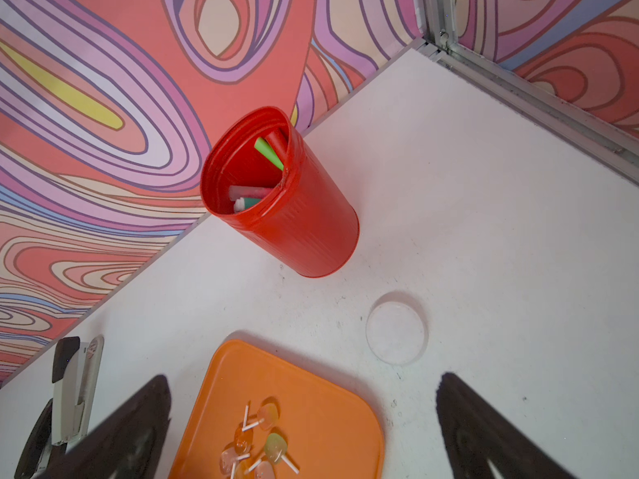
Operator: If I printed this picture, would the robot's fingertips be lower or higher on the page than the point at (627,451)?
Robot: higher
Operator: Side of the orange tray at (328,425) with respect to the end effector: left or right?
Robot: right
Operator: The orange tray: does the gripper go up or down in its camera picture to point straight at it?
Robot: down
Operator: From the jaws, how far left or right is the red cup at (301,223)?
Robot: 6mm to the left
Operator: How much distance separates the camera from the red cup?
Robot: 249mm
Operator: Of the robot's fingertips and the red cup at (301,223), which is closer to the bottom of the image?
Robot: the robot's fingertips
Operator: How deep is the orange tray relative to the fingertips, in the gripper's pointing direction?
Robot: 96mm
